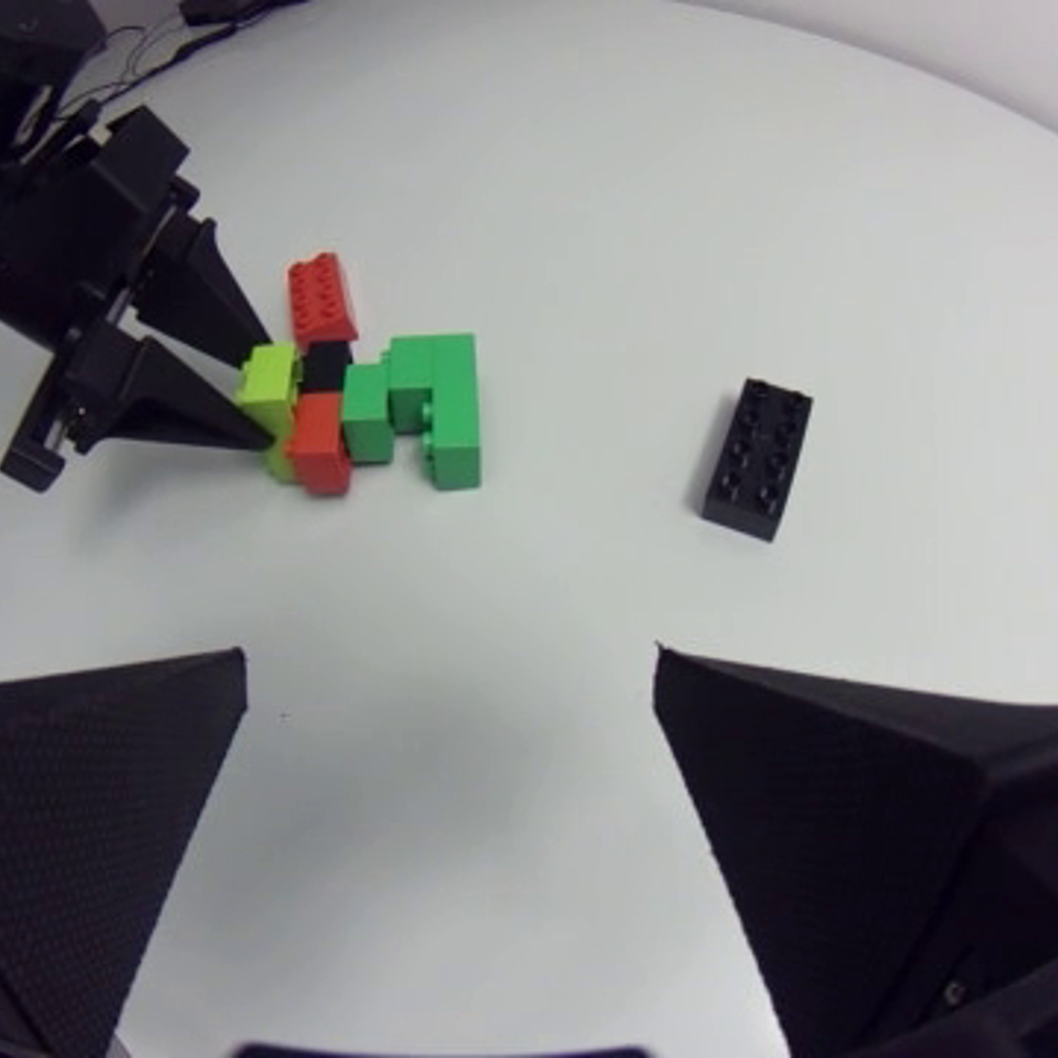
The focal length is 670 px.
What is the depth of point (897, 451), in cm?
24.9
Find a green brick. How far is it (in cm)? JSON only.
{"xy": [362, 386], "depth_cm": 28.2}
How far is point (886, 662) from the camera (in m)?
0.209
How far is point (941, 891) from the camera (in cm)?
4.1
